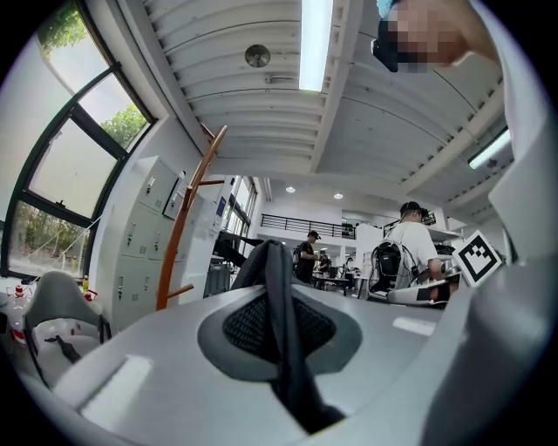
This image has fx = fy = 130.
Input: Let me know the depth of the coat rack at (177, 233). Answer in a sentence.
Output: It's about 0.35 meters away.
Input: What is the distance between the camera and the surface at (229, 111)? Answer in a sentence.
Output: I'd estimate 1.40 meters.
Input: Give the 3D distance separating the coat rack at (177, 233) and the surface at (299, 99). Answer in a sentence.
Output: My estimate is 1.75 meters.
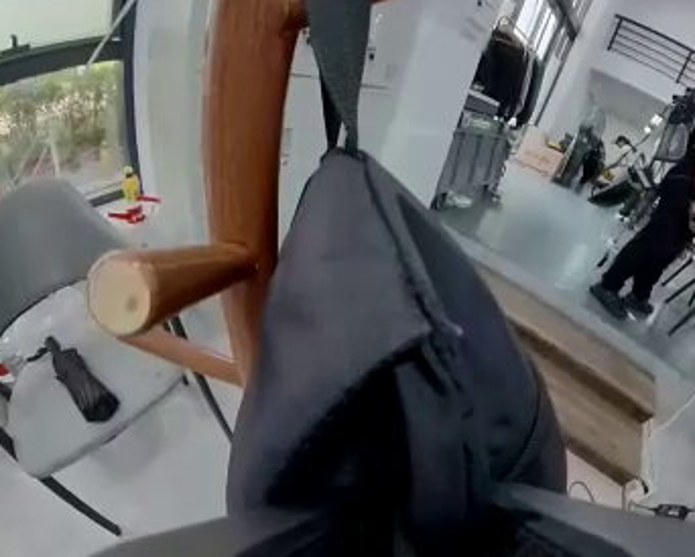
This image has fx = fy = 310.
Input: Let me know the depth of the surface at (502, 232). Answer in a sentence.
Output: It's about 1.94 meters away.
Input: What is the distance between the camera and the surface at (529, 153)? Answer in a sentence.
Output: I'd estimate 4.51 meters.
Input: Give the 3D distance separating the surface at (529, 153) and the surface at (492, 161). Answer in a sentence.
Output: My estimate is 3.00 meters.
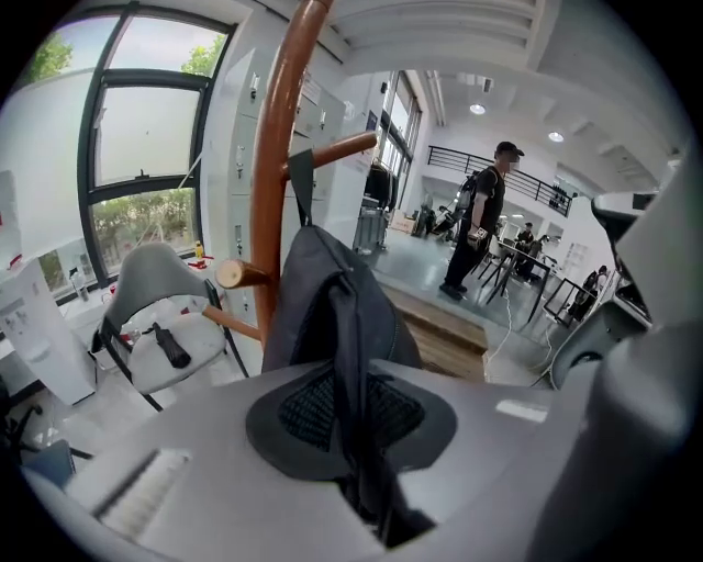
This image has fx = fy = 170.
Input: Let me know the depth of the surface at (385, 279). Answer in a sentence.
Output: It's about 1.87 meters away.
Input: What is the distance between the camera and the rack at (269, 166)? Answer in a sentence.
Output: I'd estimate 0.12 meters.
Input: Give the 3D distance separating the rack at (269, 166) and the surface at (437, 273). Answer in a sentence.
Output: My estimate is 2.61 meters.
